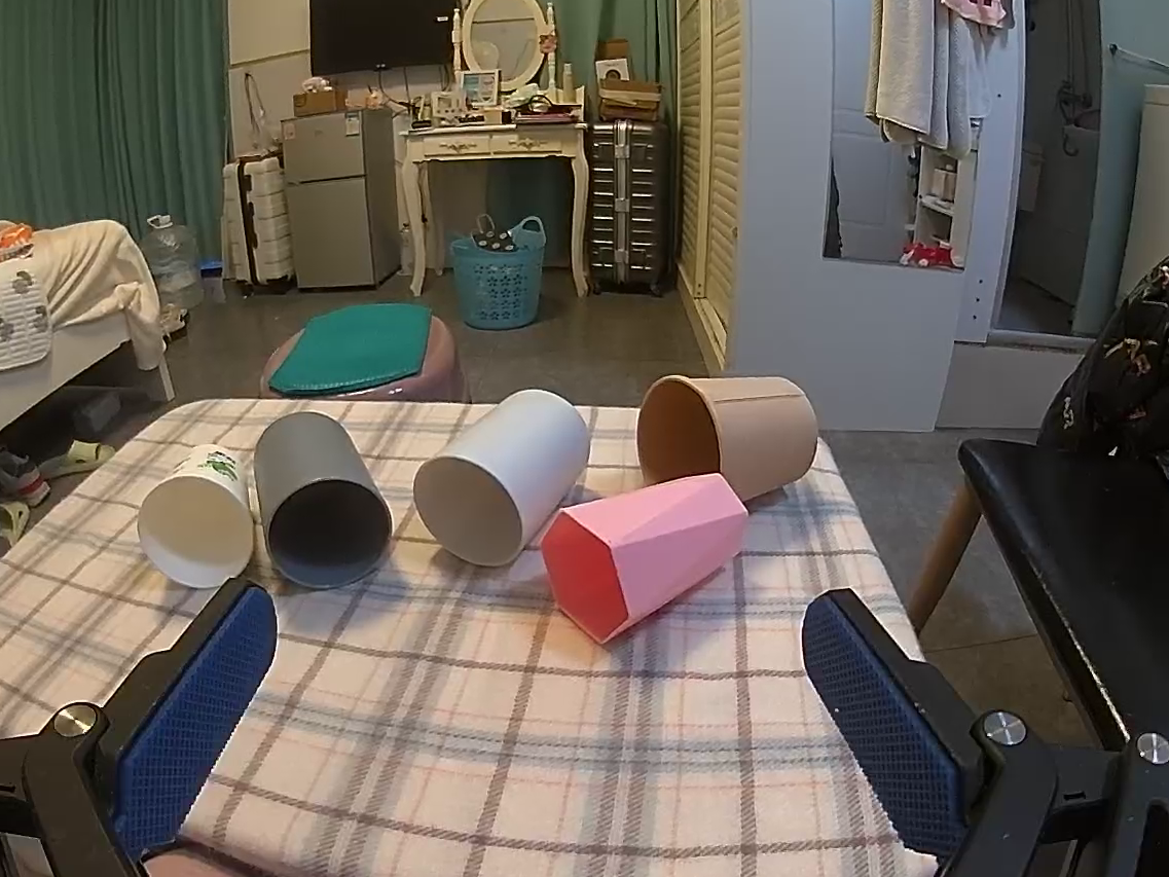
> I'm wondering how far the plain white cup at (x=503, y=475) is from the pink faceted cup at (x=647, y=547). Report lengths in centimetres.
~8.5 cm
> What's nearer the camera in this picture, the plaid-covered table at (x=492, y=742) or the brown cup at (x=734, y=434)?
The plaid-covered table
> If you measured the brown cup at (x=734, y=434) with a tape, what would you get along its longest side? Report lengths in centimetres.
~11.7 cm
